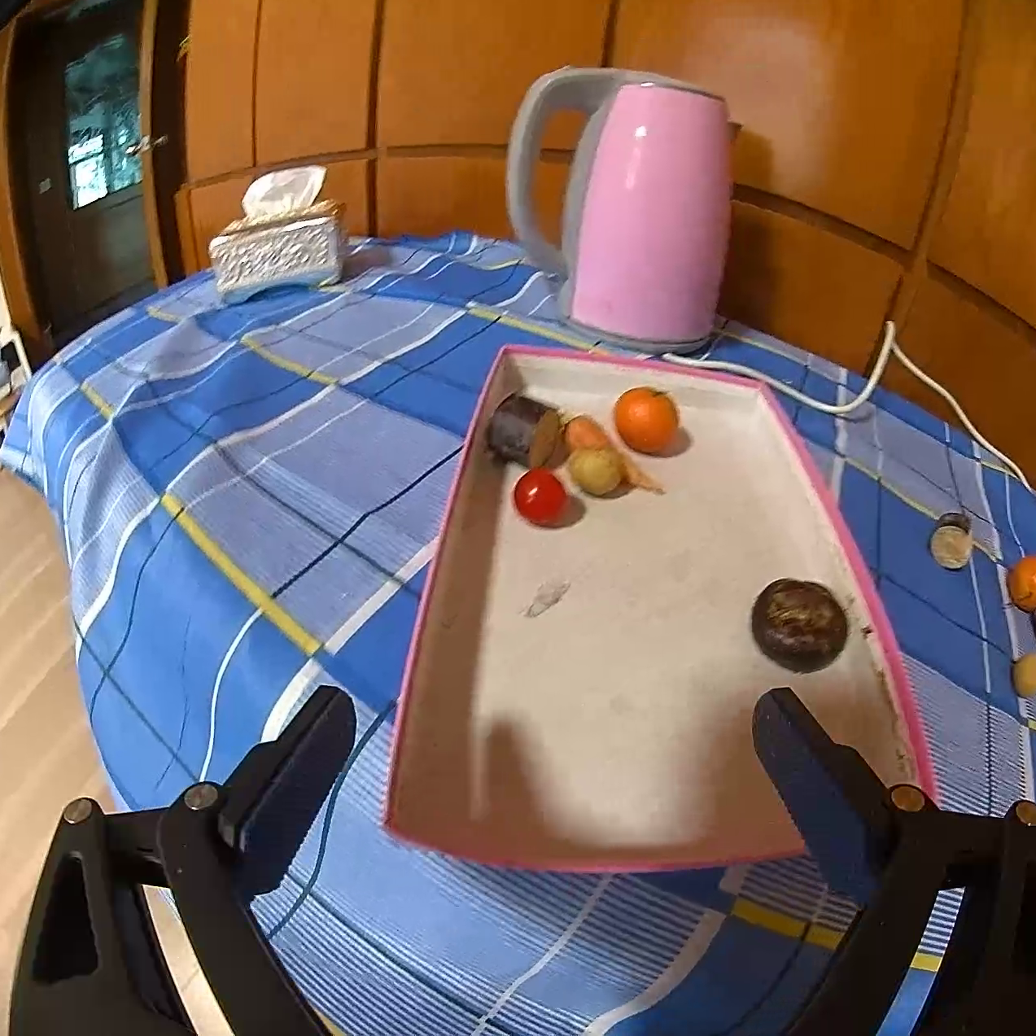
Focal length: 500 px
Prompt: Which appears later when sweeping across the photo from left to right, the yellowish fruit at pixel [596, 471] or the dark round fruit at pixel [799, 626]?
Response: the dark round fruit

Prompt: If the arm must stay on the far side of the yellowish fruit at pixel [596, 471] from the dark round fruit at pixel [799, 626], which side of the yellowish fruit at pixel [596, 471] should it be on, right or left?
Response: left

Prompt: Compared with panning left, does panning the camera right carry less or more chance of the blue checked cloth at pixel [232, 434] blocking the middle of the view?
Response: less

